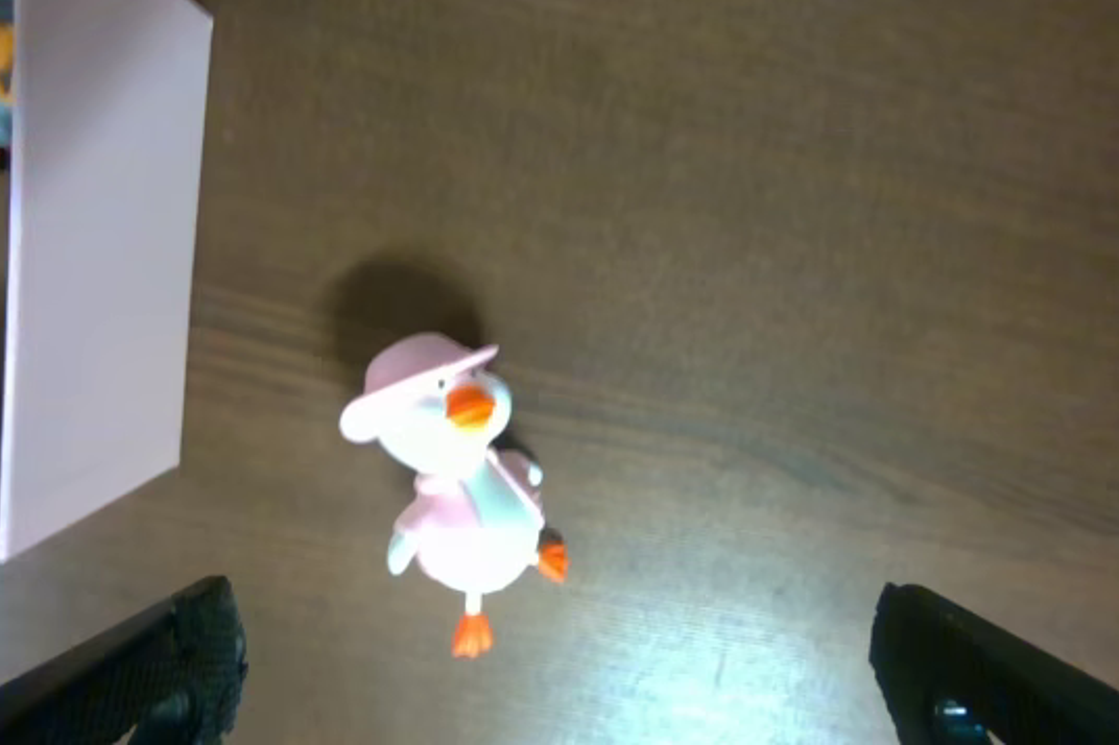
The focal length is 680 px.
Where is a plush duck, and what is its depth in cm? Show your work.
Position in the image: (431, 410)
Endpoints: (403, 341), (490, 591)
Size in pixels = √((490 - 403)² + (591 - 341)²) = 265 px
Actual size ≈ 10.4 cm
Distance = focal length × actual size / size in pixels = 680 × 10.4 / 265 = 26.7 cm
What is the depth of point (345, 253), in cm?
28.8
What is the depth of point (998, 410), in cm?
32.1
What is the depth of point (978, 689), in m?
0.07
